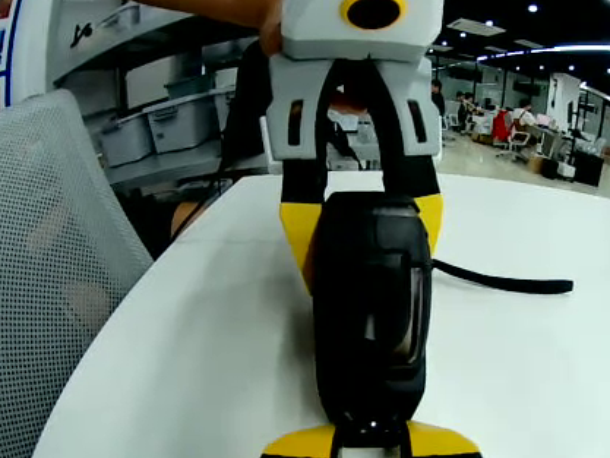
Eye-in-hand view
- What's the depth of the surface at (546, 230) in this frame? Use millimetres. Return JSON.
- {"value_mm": 278}
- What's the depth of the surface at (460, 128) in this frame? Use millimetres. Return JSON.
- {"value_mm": 5133}
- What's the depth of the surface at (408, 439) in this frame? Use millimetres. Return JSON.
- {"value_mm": 80}
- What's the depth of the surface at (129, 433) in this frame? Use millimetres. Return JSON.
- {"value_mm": 115}
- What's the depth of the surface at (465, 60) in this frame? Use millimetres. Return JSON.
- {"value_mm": 4932}
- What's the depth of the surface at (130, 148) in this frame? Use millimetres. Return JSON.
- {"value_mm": 1320}
